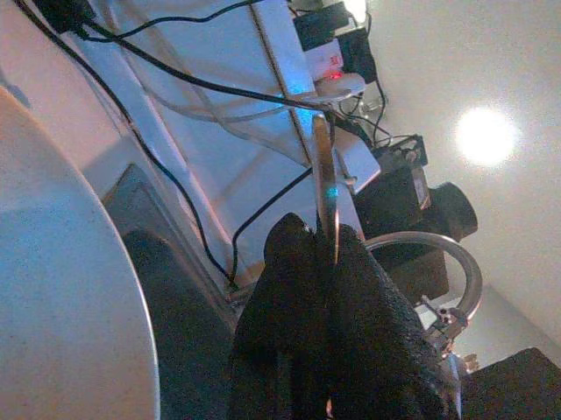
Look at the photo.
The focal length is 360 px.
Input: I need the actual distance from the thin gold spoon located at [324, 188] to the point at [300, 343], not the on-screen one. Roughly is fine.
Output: roughly 33mm
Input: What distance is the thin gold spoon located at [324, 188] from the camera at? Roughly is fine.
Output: roughly 77mm
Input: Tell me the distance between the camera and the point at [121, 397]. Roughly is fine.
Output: roughly 123mm
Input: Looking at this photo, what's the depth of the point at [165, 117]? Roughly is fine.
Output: roughly 443mm
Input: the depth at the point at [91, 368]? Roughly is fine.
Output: roughly 127mm
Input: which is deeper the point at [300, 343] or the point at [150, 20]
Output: the point at [150, 20]
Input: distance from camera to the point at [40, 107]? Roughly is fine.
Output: roughly 253mm
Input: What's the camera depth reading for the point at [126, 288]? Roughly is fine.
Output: roughly 145mm
